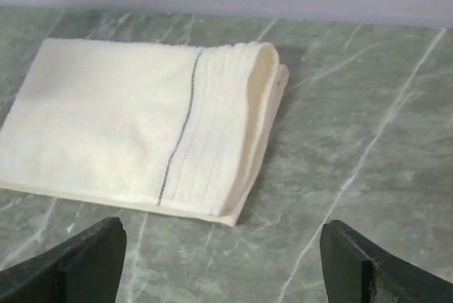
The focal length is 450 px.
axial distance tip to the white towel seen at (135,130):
8.5 inches
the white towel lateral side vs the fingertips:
left
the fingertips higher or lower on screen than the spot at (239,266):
higher
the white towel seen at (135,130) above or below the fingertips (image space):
above
